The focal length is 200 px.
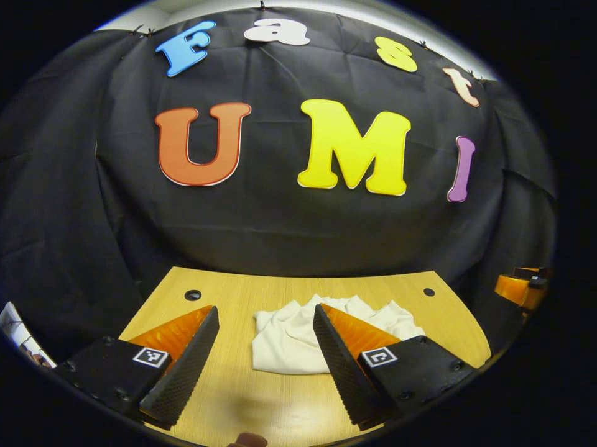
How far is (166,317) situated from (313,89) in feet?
3.293

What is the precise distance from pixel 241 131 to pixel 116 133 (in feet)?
2.030

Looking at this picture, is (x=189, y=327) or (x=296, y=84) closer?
(x=189, y=327)

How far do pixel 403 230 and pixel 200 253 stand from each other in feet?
2.732

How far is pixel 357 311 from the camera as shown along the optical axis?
519 millimetres

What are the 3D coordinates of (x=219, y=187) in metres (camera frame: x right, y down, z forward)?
(-0.271, -0.144, 0.644)

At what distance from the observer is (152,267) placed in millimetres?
683

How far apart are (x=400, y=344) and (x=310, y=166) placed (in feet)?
2.118

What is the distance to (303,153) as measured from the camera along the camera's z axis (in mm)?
644

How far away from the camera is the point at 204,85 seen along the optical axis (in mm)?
540

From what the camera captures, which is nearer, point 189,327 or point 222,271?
point 189,327

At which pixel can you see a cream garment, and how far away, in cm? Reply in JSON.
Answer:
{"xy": [290, 338], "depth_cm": 39.3}

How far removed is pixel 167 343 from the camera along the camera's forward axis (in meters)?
0.073

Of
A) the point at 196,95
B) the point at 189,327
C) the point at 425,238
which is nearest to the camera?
the point at 189,327

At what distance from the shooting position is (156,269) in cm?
68.8

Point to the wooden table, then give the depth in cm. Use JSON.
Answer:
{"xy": [240, 297], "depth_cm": 58.5}

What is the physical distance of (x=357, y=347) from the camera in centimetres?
8.8

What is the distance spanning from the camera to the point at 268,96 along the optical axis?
1.896ft

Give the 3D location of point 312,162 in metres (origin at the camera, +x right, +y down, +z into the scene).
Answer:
(0.052, -0.236, 0.650)
